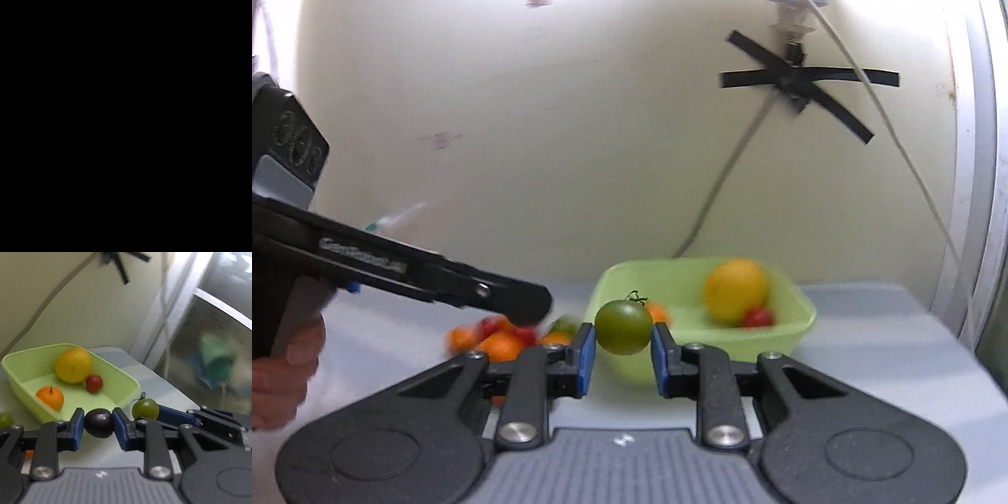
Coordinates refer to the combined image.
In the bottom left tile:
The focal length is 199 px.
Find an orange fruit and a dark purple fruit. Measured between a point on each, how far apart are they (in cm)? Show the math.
Orange fruit: pixel (50, 398), depth ≈ 24.7 cm
Dark purple fruit: pixel (99, 423), depth ≈ 13.8 cm
Gap across the image ≈ 6.3 cm
Depth gap = 24.7 − 13.8 = 10.9 cm
Total distance = √(gap across the image² + depth gap²) = √(6.3² + 10.9²) = 12.6 cm
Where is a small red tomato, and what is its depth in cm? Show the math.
Pixel: (93, 383)
Edges: (93, 374), (94, 394)
Apparent size = √((94 − 93)² + (394 − 374)²) = 20 px
Actual size ≈ 3.3 cm
Distance = focal length × actual size ÷ apparent size = 199 × 3.3 ÷ 20 = 32.8 cm
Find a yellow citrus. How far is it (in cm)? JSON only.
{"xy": [72, 364], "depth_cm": 30.8}
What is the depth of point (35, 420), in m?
0.25
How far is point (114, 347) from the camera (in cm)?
55.4
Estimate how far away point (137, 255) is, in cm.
40.0
